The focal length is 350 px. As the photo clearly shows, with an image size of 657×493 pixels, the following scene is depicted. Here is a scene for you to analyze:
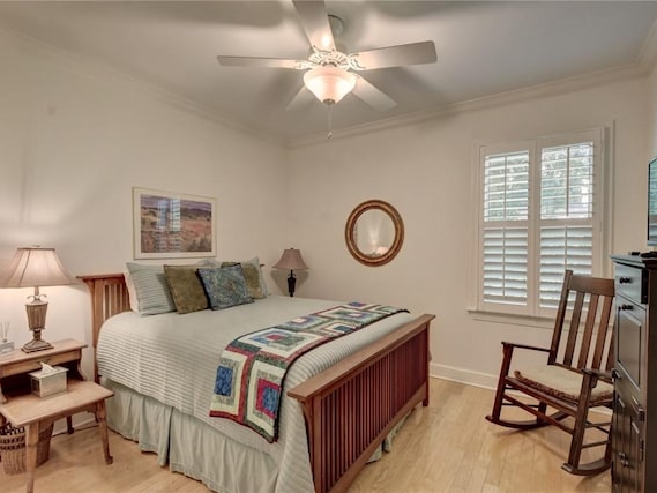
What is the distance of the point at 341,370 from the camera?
67.8 inches

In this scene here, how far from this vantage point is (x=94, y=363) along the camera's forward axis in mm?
2671

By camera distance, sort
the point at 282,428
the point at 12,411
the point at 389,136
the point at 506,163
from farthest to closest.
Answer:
1. the point at 389,136
2. the point at 506,163
3. the point at 12,411
4. the point at 282,428

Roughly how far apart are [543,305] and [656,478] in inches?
75.4

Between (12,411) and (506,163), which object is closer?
(12,411)

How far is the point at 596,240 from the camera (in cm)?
273

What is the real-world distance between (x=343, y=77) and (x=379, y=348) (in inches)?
62.9

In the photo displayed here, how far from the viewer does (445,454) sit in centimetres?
221

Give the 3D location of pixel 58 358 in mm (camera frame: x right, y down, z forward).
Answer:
(-1725, 716, 2274)

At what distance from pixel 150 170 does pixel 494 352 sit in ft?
11.5

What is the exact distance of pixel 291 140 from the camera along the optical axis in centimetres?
449

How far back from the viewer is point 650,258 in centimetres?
118

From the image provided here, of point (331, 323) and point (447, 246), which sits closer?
point (331, 323)

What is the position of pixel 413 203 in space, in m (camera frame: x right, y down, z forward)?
(0.89, -0.44, 3.63)

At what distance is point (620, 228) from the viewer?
2664 mm

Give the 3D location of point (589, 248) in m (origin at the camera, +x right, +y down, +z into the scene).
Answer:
(2.08, 0.02, 2.76)

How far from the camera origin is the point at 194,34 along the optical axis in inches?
88.4

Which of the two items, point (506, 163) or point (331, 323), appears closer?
point (331, 323)

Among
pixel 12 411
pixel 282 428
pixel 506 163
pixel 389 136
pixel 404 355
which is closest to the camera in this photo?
pixel 282 428

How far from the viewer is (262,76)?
2.80m

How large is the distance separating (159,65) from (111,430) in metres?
2.70

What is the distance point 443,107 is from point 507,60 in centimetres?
87

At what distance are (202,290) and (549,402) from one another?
2.53 metres
